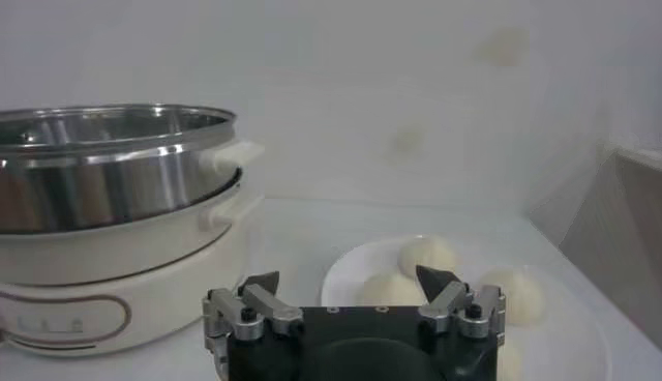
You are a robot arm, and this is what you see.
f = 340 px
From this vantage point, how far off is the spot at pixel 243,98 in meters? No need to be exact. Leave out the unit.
0.70
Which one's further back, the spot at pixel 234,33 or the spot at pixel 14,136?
spot at pixel 234,33
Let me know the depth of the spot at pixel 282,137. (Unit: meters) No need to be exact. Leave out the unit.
0.72
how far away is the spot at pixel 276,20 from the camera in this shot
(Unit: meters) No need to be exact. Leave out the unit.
0.65
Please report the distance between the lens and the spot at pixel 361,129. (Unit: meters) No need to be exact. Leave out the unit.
0.70
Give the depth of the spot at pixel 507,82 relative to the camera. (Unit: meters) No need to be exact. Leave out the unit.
0.64
